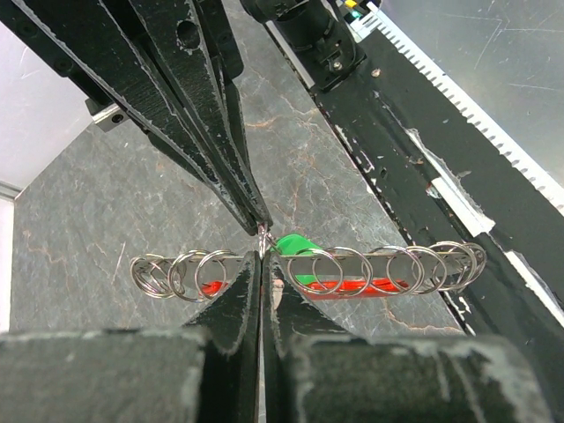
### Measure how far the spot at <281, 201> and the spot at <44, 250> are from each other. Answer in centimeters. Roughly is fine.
54 cm

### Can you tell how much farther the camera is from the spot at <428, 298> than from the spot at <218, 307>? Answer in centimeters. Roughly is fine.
26 cm

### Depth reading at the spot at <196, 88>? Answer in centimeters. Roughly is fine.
14 cm

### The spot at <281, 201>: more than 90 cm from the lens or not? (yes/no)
No

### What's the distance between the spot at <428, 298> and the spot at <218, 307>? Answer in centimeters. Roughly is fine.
31 cm

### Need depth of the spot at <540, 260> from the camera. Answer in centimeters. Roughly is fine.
32 cm

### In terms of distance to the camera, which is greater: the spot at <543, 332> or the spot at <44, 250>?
The spot at <44, 250>

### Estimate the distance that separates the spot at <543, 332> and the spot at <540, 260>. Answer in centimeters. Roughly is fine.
6 cm

